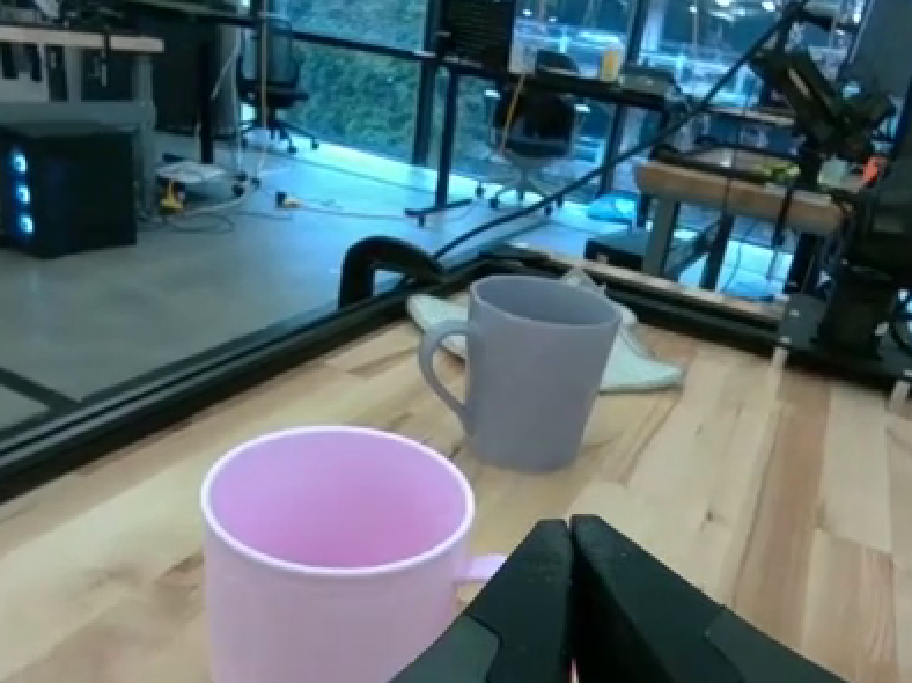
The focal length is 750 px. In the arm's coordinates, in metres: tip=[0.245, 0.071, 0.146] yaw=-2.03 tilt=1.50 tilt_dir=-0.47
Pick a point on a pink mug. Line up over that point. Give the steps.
Pink mug: at (336, 503)
Where the gripper would land: below the picture
Offset right in the picture ≈ -0.056 m
Offset up in the picture ≈ 0.150 m
Picture right, in the arm's axes = (cos(yaw), sin(yaw)) = (cos(-2.03), sin(-2.03)) = (-0.443, -0.896)
Picture up, in the arm's axes = (-sin(yaw), cos(yaw)) = (0.896, -0.443)
Move = offset right × picture right + offset up × picture up = -0.056 × (-0.443, -0.896) + 0.150 × (0.896, -0.443) = (0.159, -0.016) m
Goal = tip + move = (0.245, 0.071) + (0.159, -0.016) = (0.404, 0.055) m
Distance to move = √(0.159² + (-0.016)²) = 0.160 m
Lined up already (within 0.02 m)? 0.160 ≥ 0.02, so no
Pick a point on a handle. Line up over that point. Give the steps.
Handle: at (454, 327)
Where the gripper would land: below the picture
Offset right in the picture ≈ -0.025 m
Offset up in the picture ≈ 0.321 m
Picture right, in the arm's axes = (cos(yaw), sin(yaw)) = (cos(-2.03), sin(-2.03)) = (-0.443, -0.896)
Picture up, in the arm's axes = (-sin(yaw), cos(yaw)) = (0.896, -0.443)
Move = offset right × picture right + offset up × picture up = -0.025 × (-0.443, -0.896) + 0.321 × (0.896, -0.443) = (0.299, -0.120) m
Goal = tip + move = (0.245, 0.071) + (0.299, -0.120) = (0.544, -0.049) m
Distance to move = √(0.299² + (-0.120)²) = 0.322 m
Lined up already (within 0.02 m)? 0.322 ≥ 0.02, so no
